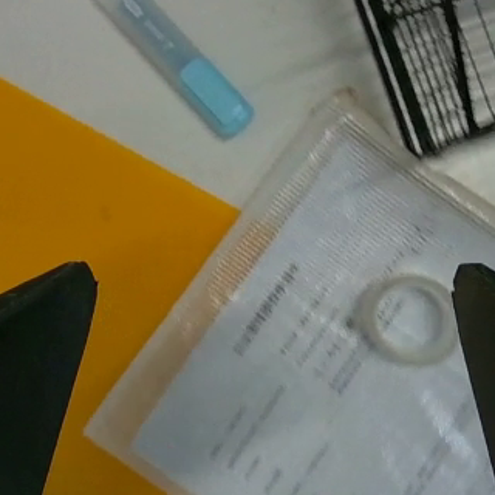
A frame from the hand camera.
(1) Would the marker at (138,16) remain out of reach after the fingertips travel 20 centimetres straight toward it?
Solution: yes
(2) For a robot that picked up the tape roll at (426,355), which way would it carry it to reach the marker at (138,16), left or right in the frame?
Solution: left
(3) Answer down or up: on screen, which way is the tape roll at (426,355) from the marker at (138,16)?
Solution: down
